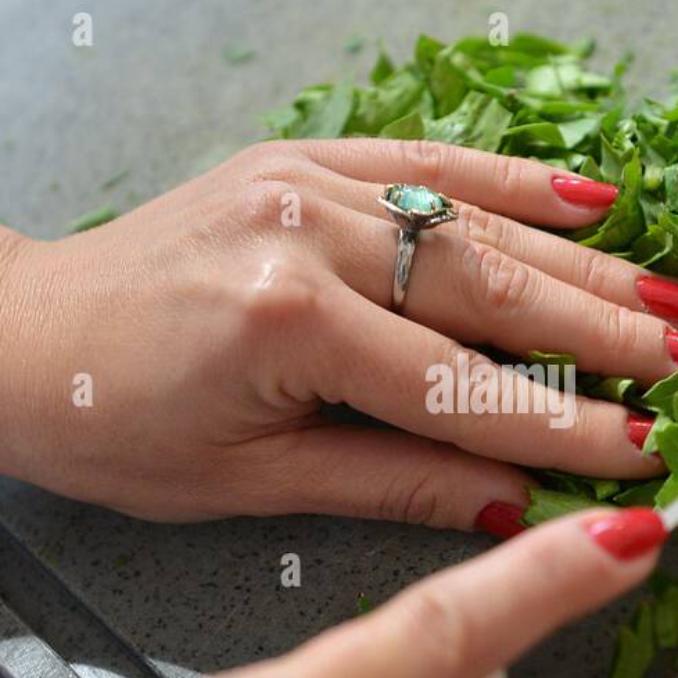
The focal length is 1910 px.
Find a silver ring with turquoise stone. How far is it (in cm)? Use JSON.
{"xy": [411, 223], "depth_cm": 41.1}
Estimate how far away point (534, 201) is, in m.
0.436
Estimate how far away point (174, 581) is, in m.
0.430
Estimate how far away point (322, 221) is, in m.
0.408
